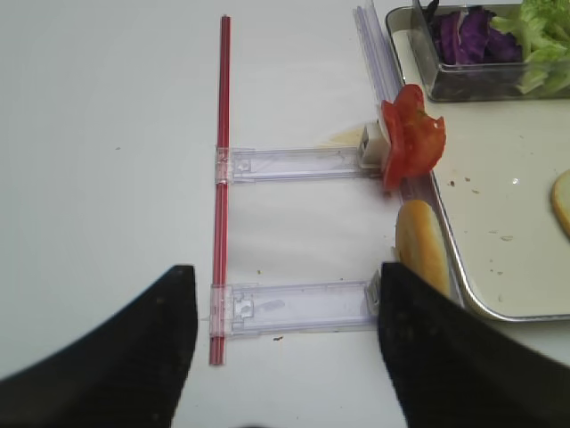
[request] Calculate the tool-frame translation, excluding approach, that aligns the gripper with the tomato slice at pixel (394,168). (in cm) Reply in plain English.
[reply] In the gripper's own frame, pointing the fingers straight at the tomato slice at pixel (394,168) calls for a shift of 9.1 cm right and 4.2 cm down.
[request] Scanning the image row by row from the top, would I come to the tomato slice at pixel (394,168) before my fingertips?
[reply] Yes.
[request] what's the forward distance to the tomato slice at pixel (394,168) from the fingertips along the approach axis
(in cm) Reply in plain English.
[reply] Still 23.8 cm.
